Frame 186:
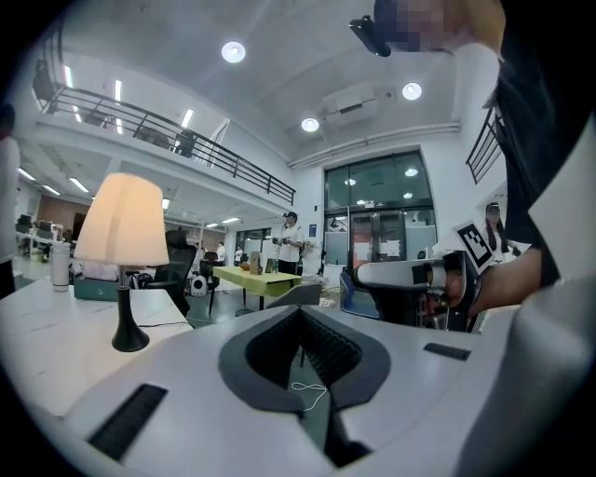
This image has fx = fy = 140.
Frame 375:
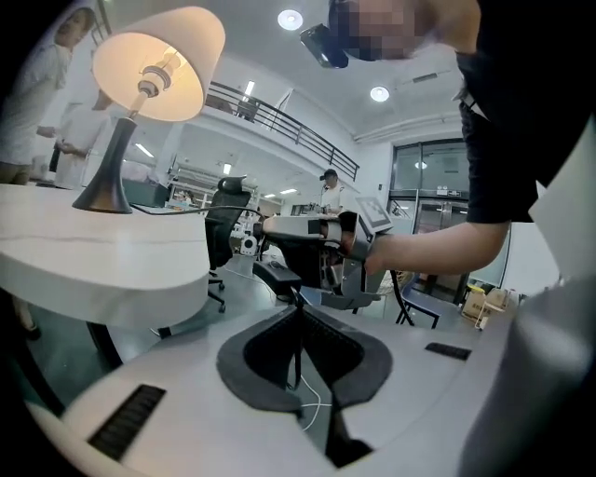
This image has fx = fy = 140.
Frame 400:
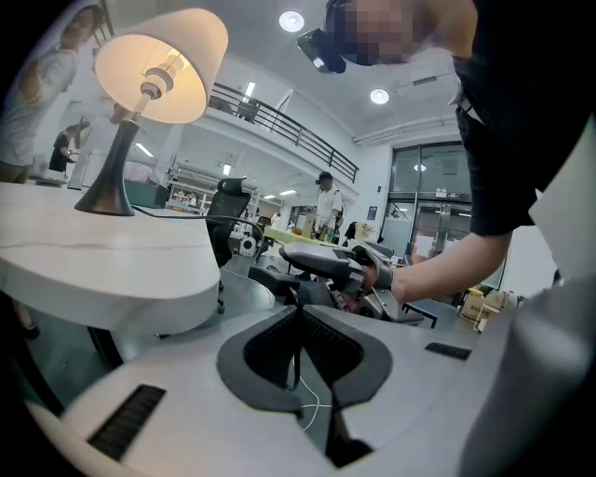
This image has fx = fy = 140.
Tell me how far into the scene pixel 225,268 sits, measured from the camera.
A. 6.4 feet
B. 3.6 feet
A
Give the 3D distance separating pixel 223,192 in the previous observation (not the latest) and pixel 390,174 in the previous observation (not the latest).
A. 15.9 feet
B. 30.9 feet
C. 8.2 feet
A
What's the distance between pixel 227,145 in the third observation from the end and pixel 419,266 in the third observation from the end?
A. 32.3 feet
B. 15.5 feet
B
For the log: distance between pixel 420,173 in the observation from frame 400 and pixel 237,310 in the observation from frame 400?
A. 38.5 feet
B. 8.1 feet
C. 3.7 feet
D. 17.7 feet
D
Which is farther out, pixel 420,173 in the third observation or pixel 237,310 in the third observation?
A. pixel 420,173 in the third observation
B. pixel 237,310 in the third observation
A
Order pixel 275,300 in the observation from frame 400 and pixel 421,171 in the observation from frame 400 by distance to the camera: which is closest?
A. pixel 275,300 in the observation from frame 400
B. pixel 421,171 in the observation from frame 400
A
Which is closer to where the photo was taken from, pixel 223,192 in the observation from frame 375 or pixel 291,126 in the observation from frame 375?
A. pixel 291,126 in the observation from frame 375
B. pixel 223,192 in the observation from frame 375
B
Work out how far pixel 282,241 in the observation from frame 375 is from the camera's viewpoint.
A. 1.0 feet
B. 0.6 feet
B
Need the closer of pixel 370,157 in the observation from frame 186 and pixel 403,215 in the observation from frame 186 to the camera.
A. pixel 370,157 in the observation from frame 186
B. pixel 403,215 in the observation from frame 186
B
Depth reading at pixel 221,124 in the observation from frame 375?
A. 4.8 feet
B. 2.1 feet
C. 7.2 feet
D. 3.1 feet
C
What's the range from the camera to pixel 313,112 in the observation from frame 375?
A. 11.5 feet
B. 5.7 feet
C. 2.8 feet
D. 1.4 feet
A
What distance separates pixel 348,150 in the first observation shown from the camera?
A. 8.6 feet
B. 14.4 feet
B
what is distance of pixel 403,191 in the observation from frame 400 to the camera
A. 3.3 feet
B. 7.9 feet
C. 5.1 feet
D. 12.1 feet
D
